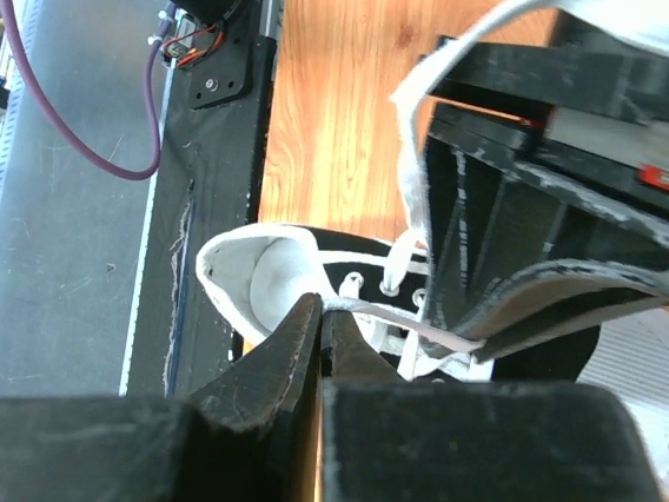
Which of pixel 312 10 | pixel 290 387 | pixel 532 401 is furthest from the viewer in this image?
pixel 312 10

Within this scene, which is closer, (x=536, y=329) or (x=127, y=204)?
(x=536, y=329)

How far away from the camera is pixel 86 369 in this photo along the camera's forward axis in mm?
468

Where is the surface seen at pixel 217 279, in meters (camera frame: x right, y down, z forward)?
(-0.063, 0.015, 0.273)

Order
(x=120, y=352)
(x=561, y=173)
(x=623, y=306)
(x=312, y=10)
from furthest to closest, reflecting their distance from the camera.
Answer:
(x=120, y=352) > (x=312, y=10) > (x=623, y=306) > (x=561, y=173)

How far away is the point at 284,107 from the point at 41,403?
37.0 cm

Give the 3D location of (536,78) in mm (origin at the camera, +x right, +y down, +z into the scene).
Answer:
(41, -35, 100)

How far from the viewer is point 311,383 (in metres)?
0.092

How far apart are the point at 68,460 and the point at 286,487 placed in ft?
0.122

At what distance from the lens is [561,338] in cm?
20.1

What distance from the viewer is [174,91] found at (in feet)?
1.536

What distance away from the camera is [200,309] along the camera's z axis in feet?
1.295

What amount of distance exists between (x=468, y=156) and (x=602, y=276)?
5.4cm

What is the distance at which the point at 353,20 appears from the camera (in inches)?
14.13

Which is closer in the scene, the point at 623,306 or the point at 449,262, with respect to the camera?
the point at 623,306

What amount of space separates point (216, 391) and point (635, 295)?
99 millimetres

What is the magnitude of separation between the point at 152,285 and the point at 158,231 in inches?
1.86

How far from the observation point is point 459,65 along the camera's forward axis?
127 millimetres

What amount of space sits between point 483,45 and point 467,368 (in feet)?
0.446

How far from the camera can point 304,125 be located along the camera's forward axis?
368 millimetres

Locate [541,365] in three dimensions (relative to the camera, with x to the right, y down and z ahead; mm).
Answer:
(84, 47, 203)

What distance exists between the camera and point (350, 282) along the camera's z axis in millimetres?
215

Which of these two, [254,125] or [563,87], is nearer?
[563,87]
